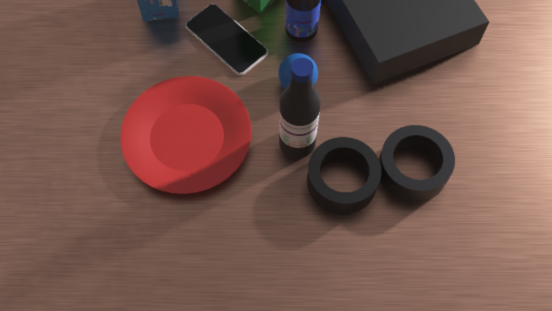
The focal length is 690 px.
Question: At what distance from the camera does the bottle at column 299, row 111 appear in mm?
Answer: 994 millimetres

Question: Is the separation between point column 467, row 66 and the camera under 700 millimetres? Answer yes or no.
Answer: No

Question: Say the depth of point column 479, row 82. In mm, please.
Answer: 1189 millimetres

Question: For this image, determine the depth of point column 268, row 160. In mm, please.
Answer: 1127 millimetres

